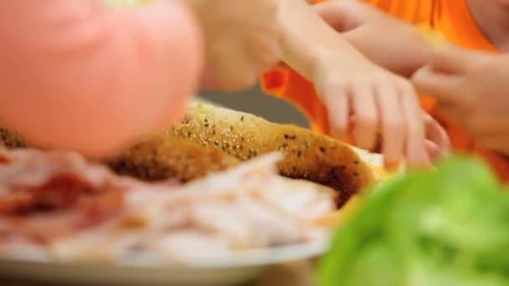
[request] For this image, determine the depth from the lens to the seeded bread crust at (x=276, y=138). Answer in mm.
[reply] 1032
